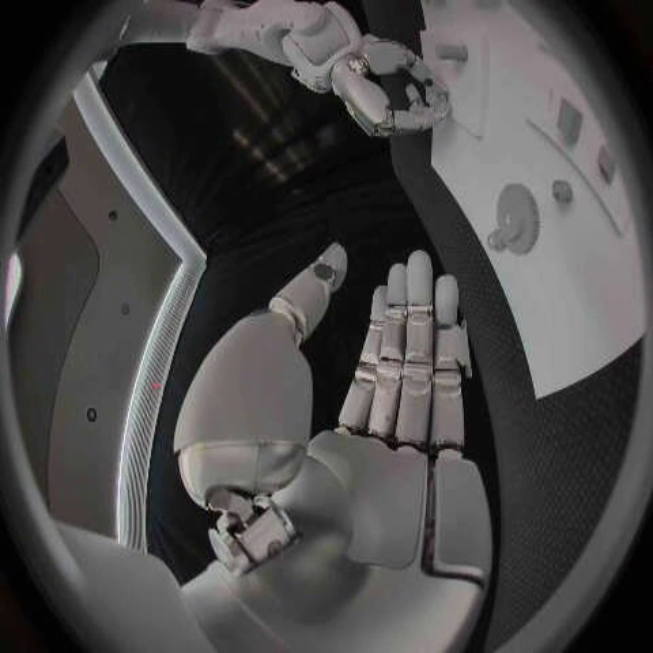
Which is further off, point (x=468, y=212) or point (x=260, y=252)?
Point (x=260, y=252), it's more distant.

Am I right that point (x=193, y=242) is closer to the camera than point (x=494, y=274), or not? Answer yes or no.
No

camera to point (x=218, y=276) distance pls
Approximately 1.28 m.

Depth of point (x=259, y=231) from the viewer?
1.31 m.

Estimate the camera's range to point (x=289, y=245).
Somewhere near 1.14 m.

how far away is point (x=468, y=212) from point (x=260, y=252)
Somewhere around 1.24 m.

